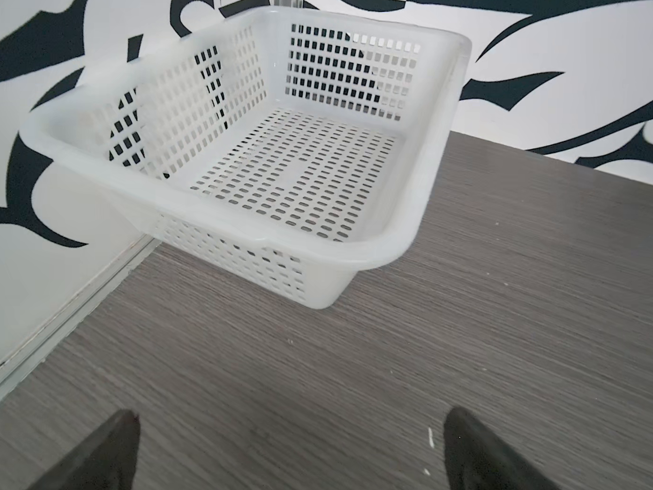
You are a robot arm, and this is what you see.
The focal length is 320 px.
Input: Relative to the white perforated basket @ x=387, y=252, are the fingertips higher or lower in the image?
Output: Lower.
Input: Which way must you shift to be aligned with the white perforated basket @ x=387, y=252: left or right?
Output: Right.
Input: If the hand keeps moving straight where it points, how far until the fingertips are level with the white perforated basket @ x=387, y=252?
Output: 66 millimetres.
